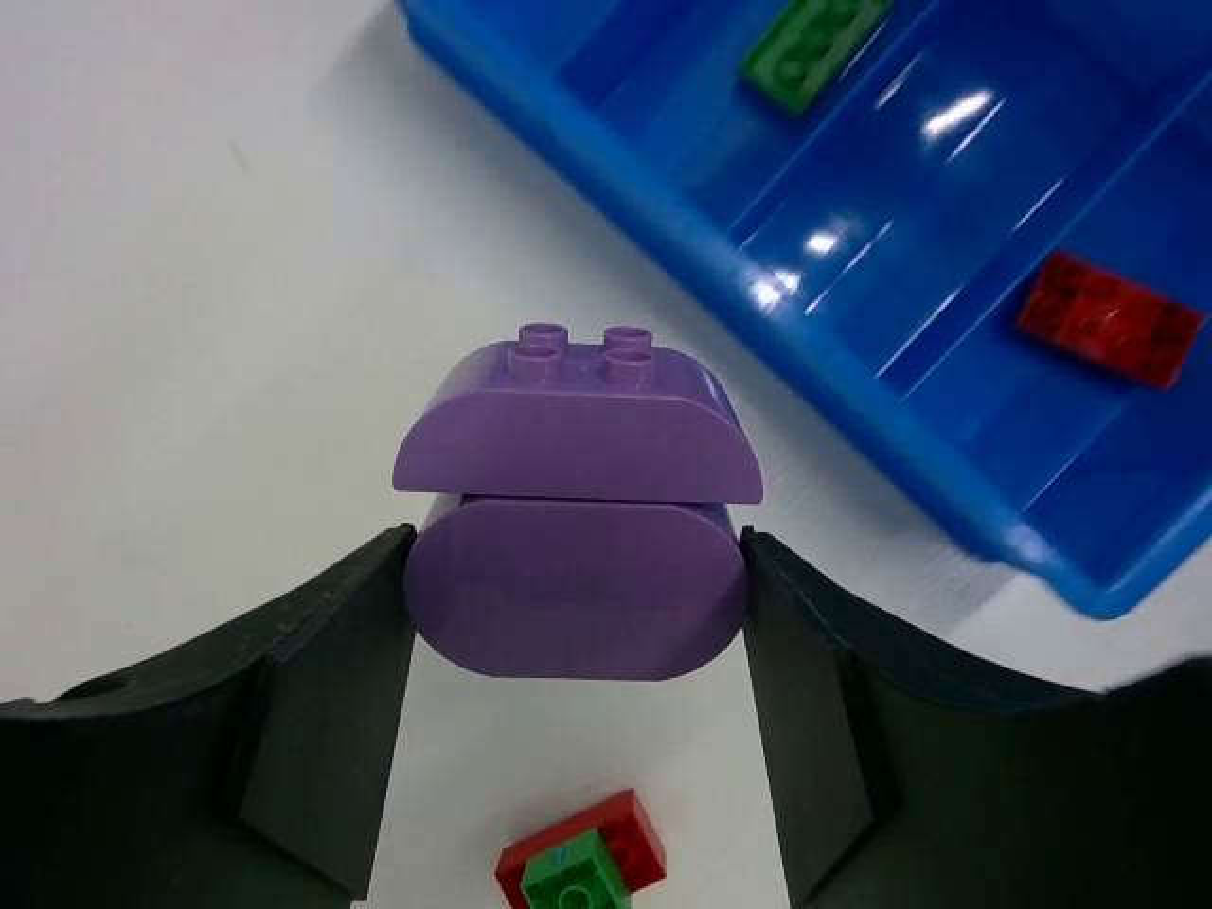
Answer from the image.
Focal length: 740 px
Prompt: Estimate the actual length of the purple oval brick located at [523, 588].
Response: 61 mm

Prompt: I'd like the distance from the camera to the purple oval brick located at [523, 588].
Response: 133 mm

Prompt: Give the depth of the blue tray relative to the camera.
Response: 304 mm

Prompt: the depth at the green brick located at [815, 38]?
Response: 297 mm

